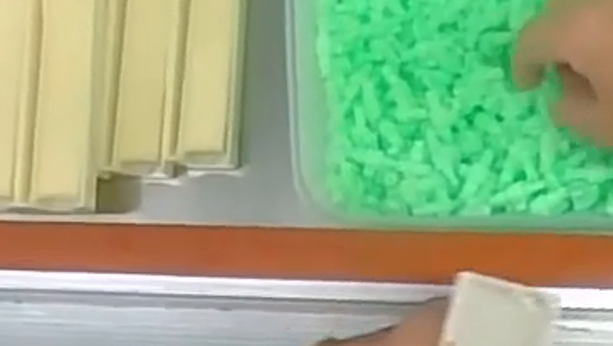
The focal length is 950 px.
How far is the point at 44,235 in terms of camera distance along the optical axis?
1.297 ft

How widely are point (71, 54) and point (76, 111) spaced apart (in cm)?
3.0

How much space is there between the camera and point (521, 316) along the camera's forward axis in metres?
0.318

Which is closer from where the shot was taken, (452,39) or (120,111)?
(452,39)

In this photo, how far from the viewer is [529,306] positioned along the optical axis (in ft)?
1.040

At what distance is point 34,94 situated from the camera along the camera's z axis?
49.7cm

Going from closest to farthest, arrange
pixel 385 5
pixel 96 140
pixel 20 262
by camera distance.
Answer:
pixel 20 262, pixel 385 5, pixel 96 140

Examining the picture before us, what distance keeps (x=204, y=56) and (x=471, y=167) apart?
0.552 feet

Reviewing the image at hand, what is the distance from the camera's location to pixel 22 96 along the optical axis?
0.496 m

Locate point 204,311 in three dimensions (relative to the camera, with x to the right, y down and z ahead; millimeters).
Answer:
(-55, 74, 507)

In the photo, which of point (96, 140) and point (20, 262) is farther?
point (96, 140)

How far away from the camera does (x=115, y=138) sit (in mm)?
509

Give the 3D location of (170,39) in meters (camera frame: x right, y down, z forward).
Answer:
(-0.073, -0.071, 0.518)

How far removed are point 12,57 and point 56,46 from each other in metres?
0.023

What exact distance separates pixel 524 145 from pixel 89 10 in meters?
0.238

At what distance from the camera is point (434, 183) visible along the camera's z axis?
43.2 centimetres

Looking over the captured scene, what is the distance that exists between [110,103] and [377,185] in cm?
15.7

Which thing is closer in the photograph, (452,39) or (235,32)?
(452,39)

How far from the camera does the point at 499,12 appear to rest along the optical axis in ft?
1.498

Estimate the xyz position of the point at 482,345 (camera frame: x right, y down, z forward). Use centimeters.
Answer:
(6.0, 5.8, 31.9)

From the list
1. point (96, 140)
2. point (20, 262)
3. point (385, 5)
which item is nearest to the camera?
point (20, 262)

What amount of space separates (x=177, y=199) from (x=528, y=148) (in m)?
0.236

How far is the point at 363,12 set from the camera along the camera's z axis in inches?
17.99
